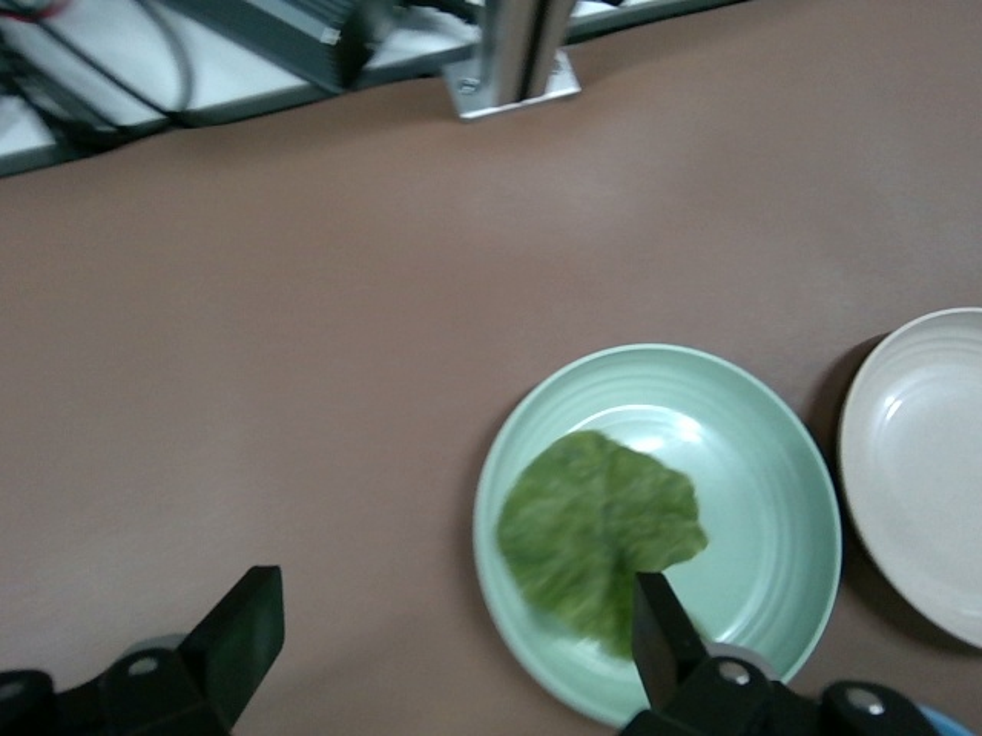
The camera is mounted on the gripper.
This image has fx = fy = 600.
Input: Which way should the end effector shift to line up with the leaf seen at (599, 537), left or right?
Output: My answer: right.
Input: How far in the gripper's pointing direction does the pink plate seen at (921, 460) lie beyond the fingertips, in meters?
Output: That'd be 0.196 meters.
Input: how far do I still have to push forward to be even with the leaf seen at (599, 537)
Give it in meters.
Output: Still 0.157 meters.
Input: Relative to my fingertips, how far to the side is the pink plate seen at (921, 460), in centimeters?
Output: Around 27.0 centimeters right.
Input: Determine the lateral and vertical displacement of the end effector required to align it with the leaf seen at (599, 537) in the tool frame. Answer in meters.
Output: Shift 0.066 meters right and 0.040 meters down.
